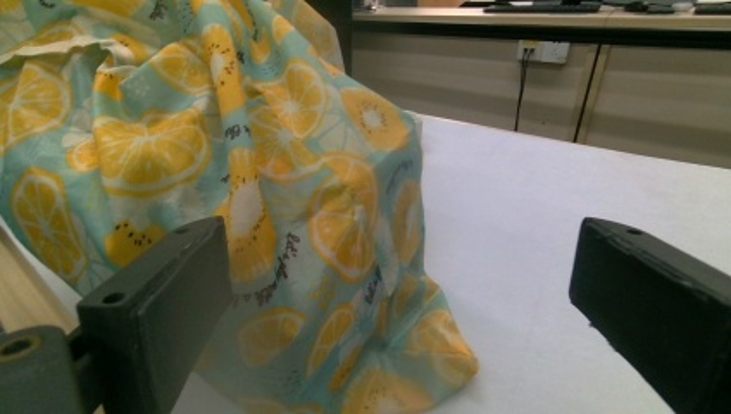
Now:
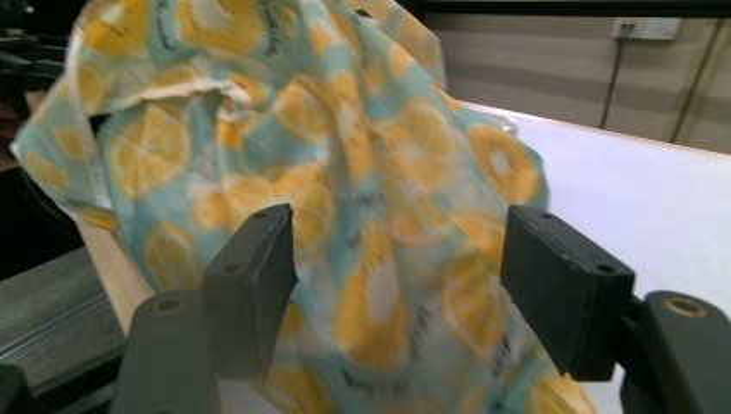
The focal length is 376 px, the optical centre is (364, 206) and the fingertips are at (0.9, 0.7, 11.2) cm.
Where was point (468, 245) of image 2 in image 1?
[334, 179]
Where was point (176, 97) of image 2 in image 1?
[54, 54]
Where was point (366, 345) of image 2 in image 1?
[229, 257]
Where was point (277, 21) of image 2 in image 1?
out of view
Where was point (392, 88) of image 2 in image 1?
[275, 54]
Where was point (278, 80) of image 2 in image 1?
[164, 43]
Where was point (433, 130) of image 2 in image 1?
[307, 84]
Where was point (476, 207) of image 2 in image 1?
[343, 147]
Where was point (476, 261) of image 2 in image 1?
[342, 192]
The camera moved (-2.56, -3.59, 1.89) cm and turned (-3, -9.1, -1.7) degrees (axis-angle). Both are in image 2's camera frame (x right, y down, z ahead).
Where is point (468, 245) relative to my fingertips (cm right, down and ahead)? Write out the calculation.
Same point in image 1: (334, 179)
Lens distortion: small
Without the rotation = (334, 179) rotated by (3, 9.1, 1.7) degrees = (395, 159)
Disparity in y = 159 - 245 = -86 px
Pixels from centre = 159 - 206 = -47 px
Depth = (focal length × move down - pixels from centre × move ahead) / disparity = (376 × (-3.59) - (-47) × 1.89) / (-86) = (-1349.84 - (-88.83)) / (-86) = -1261.01 / (-86) = 14.7 cm
Right of the camera = (x - centre x) × depth / focal length = (468 - 364) × 14.7 / 376 = 4.1 cm
Down from the camera = (y - centre y) × depth / focal length = (245 - 206) × 14.7 / 376 = 1.5 cm
Offset = (right, down, depth) - fingertips = (4.1, 1.5, 14.7) - (0.9, 0.7, 11.2) = (3.2, 0.8, 3.5) cm
Between the fingers? no
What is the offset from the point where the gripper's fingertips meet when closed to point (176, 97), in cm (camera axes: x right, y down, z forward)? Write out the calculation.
Same point in image 1: (54, 54)
Lens distortion: small
Without the rotation = (54, 54) rotated by (3, 9.1, 1.7) degrees = (142, 41)
Disparity in y = 41 - 97 = -56 px
Pixels from centre = 41 - 206 = -165 px
Depth = (focal length × move down - pixels from centre × move ahead) / disparity = (376 × (-3.59) - (-165) × 1.89) / (-56) = (-1349.84 - (-311.85)) / (-56) = -1037.99 / (-56) = 18.5 cm
Right of the camera = (x - centre x) × depth / focal length = (176 - 364) × 18.5 / 376 = -9.2 cm
Down from the camera = (y - centre y) × depth / focal length = (97 - 206) × 18.5 / 376 = -5.4 cm
Offset = (right, down, depth) - fingertips = (-9.2, -5.4, 18.5) - (0.9, 0.7, 11.2) = (-10.1, -6.1, 7.3) cm
Between the fingers? no
